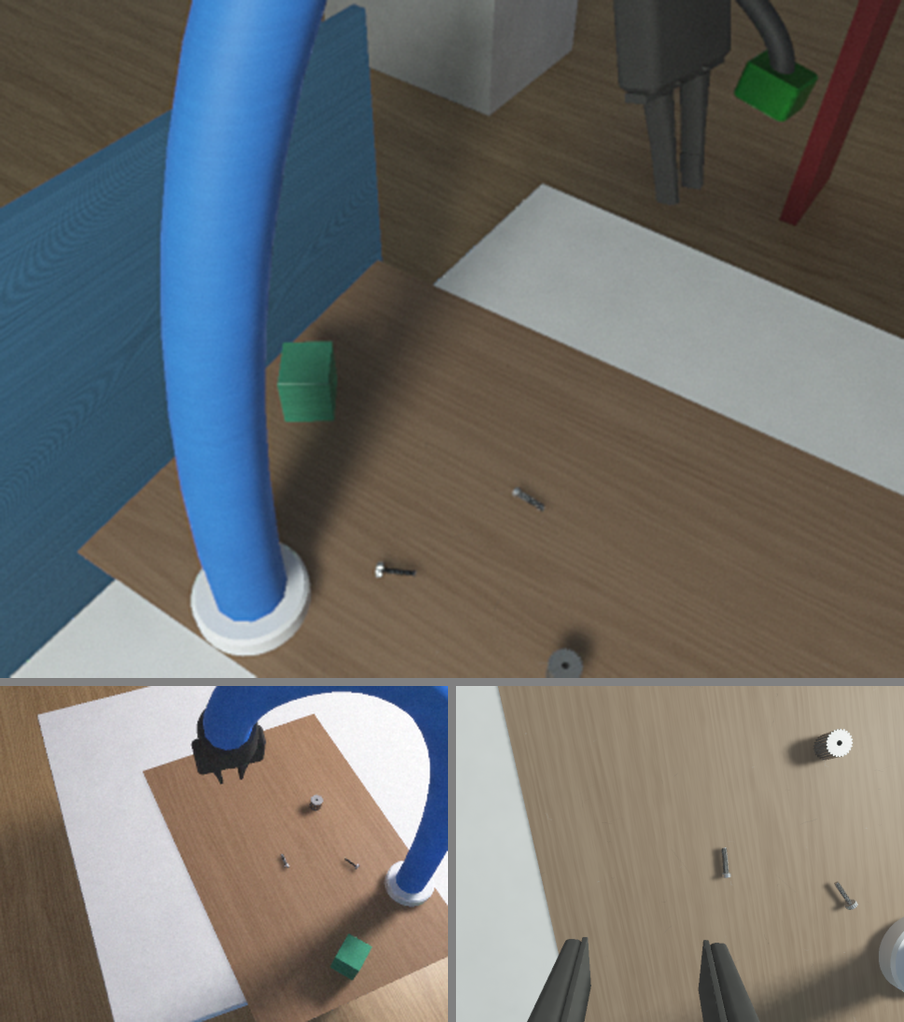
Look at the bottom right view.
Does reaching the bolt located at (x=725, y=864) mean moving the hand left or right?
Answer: For the bolt located at (x=725, y=864), it's right.
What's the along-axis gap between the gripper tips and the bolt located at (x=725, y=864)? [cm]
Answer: That'd be 26.4cm.
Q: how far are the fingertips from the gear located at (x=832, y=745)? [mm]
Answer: That's about 342mm.
